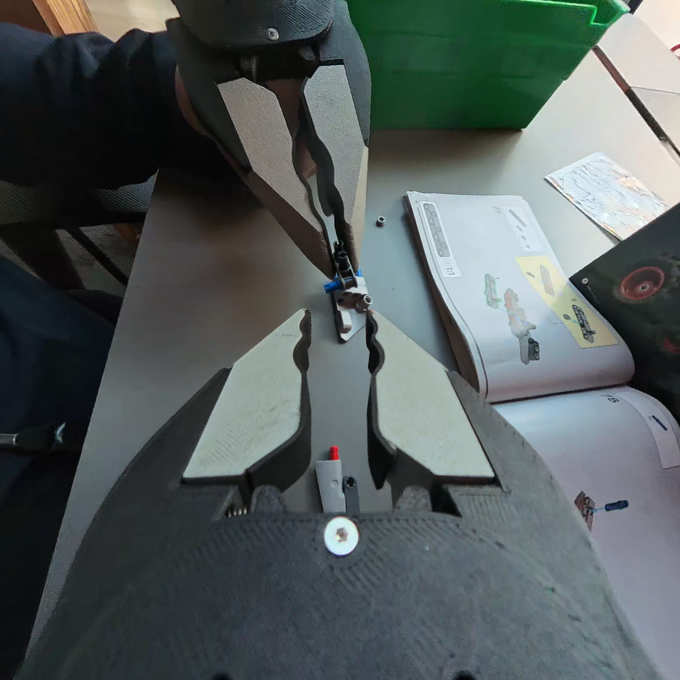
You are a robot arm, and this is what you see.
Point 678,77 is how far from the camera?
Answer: Approx. 45.5 cm
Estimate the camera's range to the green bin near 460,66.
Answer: Approx. 25.8 cm
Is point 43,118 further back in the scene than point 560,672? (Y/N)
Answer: Y
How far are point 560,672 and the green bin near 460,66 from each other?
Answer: Approx. 37.3 cm
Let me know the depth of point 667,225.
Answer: Approx. 18.3 cm
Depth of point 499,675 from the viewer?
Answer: Approx. 3.7 cm
